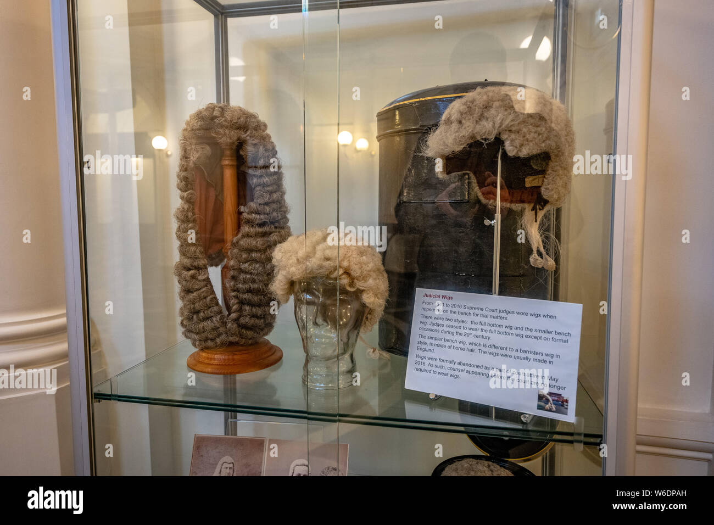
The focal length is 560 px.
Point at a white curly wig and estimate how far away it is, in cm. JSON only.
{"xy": [519, 140], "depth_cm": 91.7}
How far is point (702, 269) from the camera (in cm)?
127.7
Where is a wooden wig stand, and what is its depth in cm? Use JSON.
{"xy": [231, 229], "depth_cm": 113.6}
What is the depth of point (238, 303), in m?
1.135
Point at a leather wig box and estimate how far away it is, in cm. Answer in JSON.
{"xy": [467, 195], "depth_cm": 101.4}
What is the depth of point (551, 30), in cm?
106.5
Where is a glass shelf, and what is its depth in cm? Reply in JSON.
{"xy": [333, 406], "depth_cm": 106.3}
